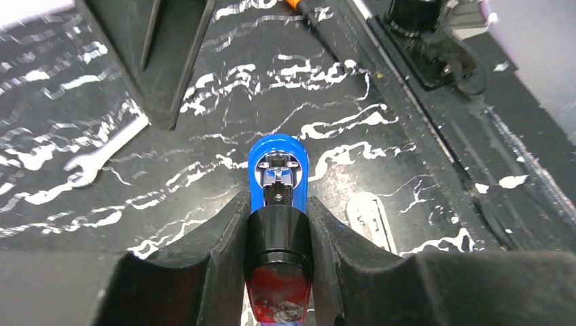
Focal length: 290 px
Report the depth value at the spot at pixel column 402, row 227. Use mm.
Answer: roughly 294 mm
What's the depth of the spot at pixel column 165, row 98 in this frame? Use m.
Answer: roughly 0.16 m
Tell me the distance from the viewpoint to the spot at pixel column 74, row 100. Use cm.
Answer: roughly 37 cm
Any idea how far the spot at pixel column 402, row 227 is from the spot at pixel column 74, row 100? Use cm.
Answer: roughly 42 cm
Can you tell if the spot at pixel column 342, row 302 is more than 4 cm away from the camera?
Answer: yes
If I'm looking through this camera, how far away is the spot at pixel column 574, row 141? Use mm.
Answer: roughly 312 mm
